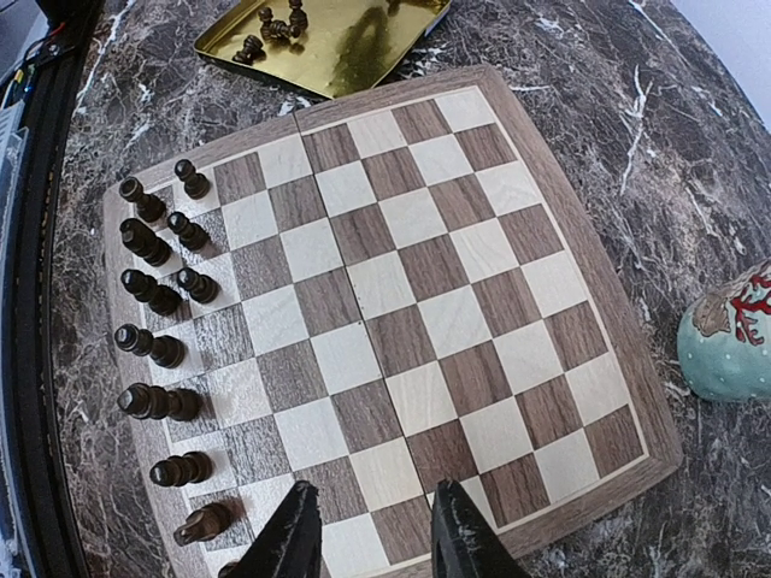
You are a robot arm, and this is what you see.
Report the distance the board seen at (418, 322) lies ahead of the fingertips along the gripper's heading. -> Around 0.117 m forward.
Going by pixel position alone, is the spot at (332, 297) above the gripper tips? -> Yes.
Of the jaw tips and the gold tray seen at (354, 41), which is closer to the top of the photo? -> The gold tray seen at (354, 41) is closer to the top edge than the jaw tips.
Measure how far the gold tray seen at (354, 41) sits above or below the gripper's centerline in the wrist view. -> Estimate: 0.144 m up.
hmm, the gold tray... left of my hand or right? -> The gold tray? left.
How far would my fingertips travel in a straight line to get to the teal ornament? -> 0.215 m from the fingertips.
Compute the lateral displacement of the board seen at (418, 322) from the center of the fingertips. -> 0.021 m to the right, more or less.
